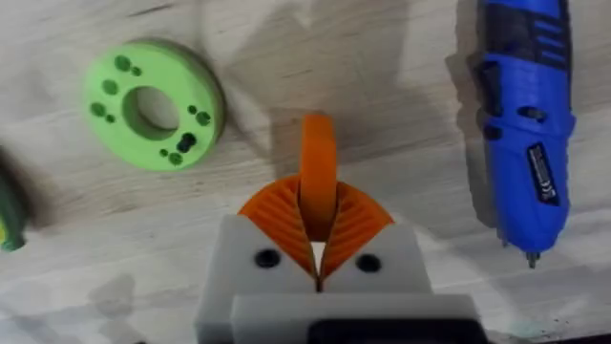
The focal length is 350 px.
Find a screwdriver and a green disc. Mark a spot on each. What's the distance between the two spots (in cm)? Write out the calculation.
Screwdriver: pixel (525, 70), depth ≈ 20.0 cm
Green disc: pixel (143, 63), depth ≈ 21.7 cm
Offset across the image ≈ 22.7 cm
Depth offset = 21.7 - 20.0 = 1.7 cm
Total distance = √(offset across the image² + depth offset²) = √(22.7² + 1.7²) = 22.8 cm
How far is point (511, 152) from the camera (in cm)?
22.2
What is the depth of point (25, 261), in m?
0.319
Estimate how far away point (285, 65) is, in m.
0.236
